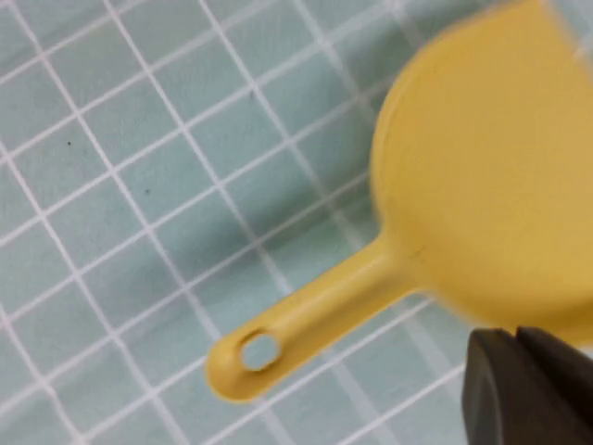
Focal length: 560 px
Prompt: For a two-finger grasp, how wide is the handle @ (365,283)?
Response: 0.029 metres

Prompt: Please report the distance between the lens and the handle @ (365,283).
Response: 0.264 metres

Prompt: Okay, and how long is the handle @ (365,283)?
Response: 0.104 metres

